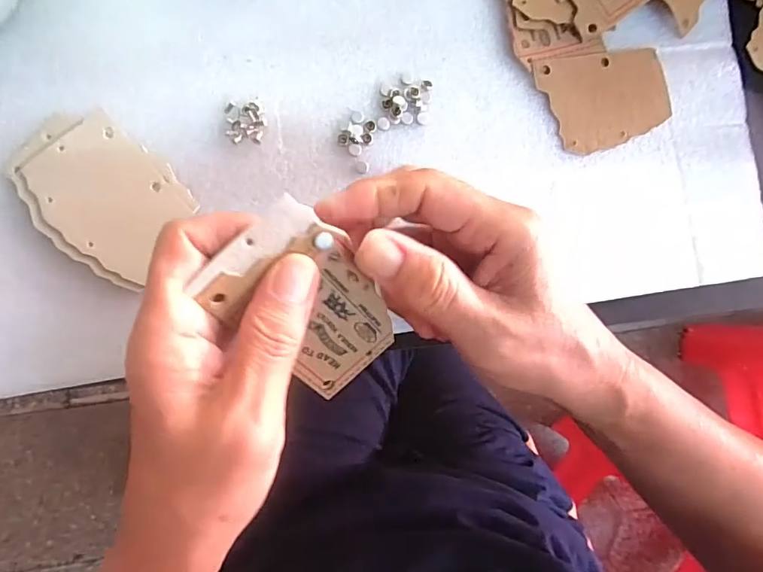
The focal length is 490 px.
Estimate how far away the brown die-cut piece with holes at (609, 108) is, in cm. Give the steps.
Edges: (550, 110), (665, 80)
True size ≈ 6.9 cm
Size in pixels = √((665 − 550)² + (110 − 80)²) = 119 px
Distance = focal length × true size ÷ size in pixels = 490 × 6.9 ÷ 119 = 28.4 cm
